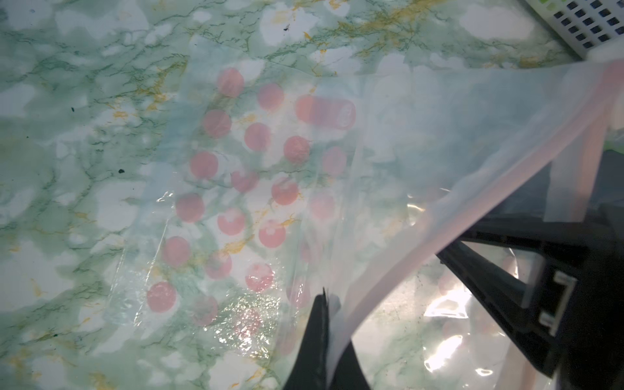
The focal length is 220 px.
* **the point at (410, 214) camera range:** 22 centimeters
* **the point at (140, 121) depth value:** 21 centimeters
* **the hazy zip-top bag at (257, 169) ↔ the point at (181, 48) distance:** 14 centimeters
